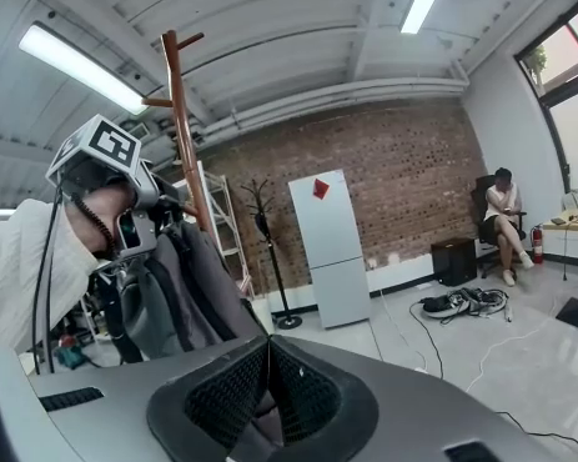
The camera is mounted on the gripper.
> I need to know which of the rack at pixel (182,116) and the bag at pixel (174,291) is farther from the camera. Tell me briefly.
Farther: the rack
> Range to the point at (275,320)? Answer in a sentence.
I'd estimate 2.03 m.
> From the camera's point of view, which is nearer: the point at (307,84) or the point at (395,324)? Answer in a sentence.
The point at (395,324) is the nearer one.
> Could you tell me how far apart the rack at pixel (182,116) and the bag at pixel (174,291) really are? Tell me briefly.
~0.35 m
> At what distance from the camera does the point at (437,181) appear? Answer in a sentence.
It's about 2.02 m away.
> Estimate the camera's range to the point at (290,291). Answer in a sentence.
It's 2.15 m away.
